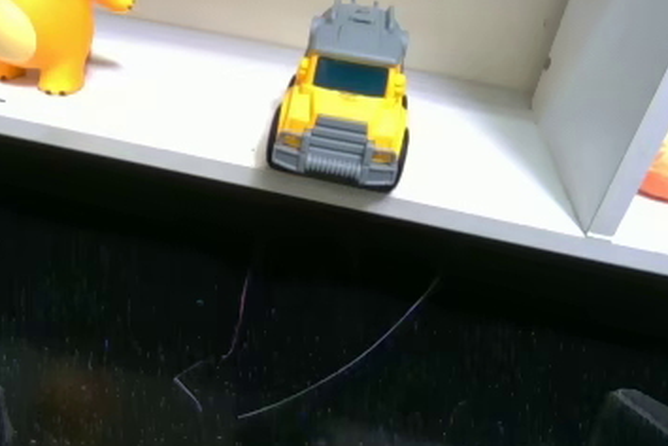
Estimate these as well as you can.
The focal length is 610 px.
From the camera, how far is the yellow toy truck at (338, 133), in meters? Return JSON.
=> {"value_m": 0.262}
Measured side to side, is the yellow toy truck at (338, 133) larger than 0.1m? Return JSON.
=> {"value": false}
